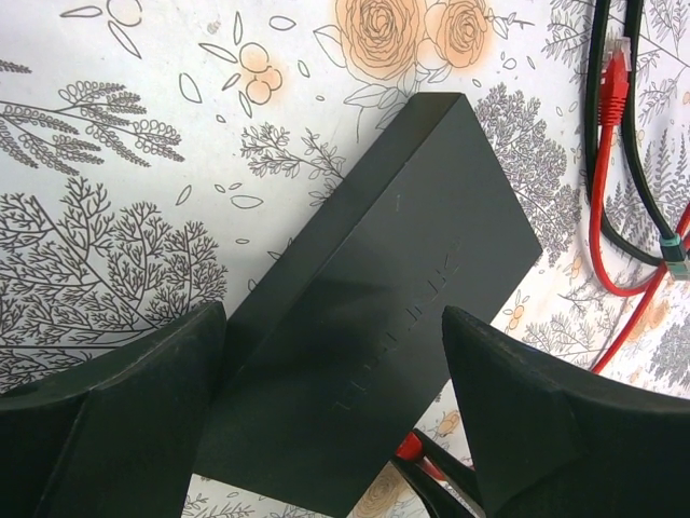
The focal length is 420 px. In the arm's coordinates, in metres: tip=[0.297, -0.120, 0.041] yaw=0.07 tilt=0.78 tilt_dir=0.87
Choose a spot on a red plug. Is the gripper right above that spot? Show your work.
Red plug: pixel (615, 78)
Where the gripper would land: (332, 314)
Gap right in the image ≈ 0.183 m
Gap up in the image ≈ 0.084 m
Image right, in the arm's axes = (cos(yaw), sin(yaw)) = (cos(0.07), sin(0.07)) = (0.998, 0.070)
Image up, in the arm's axes = (-sin(yaw), cos(yaw)) = (-0.070, 0.998)
Move = gap right × image right + gap up × image up = 0.183 × (0.998, 0.070) + 0.084 × (-0.070, 0.998) = (0.177, 0.097) m
New position = tip + move = (0.297, -0.120) + (0.177, 0.097) = (0.474, -0.023) m
Distance to move = √(0.177² + 0.097²) = 0.202 m
Lined up (within 0.02 m)? 0.202 ≥ 0.02, so no
